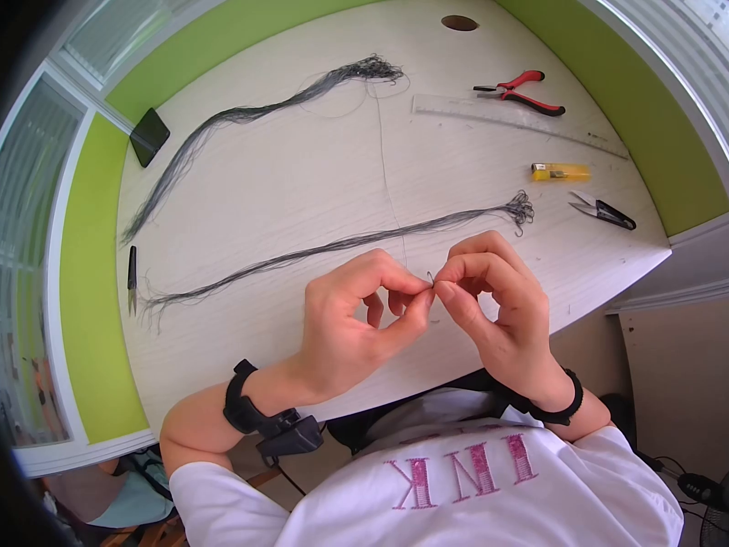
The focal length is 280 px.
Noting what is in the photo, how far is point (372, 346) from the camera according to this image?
175 millimetres

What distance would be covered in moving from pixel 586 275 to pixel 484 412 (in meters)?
0.23

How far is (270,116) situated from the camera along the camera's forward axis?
12.35 inches

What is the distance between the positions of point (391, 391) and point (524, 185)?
249 mm

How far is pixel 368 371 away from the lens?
0.18 metres

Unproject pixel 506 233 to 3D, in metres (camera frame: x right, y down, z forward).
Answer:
(0.137, -0.039, 0.246)

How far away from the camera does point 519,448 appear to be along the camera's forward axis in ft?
0.59

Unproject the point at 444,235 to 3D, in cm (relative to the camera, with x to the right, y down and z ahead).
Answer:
(7.5, -3.6, 25.6)

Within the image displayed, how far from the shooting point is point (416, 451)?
0.741 feet

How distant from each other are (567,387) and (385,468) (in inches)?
7.31

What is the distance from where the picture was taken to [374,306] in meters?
0.22

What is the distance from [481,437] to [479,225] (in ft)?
0.68

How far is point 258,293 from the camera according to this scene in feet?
0.92

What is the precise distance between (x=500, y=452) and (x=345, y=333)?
0.18 metres

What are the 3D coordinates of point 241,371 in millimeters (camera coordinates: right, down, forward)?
(-119, 92, 238)

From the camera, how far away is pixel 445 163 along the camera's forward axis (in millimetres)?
267

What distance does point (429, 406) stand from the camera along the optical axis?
0.36 m

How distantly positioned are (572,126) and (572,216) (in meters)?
0.13
